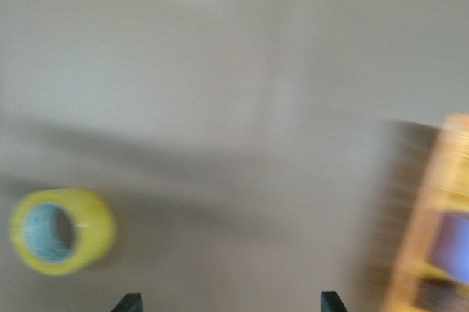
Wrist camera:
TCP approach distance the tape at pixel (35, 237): 8.3 in
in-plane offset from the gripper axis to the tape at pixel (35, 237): 10.1 in to the left and 1.1 in down
